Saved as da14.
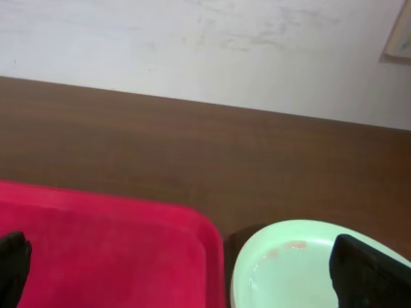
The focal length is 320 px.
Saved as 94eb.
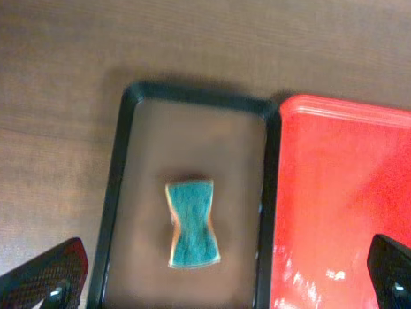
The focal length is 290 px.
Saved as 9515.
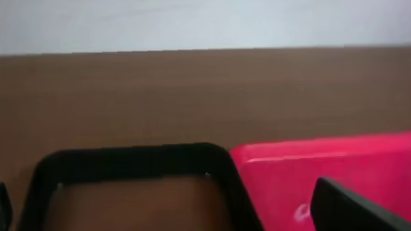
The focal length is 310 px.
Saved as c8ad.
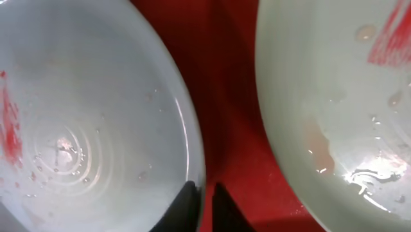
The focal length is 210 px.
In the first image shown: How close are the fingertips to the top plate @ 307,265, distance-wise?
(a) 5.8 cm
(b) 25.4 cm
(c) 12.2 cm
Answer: b
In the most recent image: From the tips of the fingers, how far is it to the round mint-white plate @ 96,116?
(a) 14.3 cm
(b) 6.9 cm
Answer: b
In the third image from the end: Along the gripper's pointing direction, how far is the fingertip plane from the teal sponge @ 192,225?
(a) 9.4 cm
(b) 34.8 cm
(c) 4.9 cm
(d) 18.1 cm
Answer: d
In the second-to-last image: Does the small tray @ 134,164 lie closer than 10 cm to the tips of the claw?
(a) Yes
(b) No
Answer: b
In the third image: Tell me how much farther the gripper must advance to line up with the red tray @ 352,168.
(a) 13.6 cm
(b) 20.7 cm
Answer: b
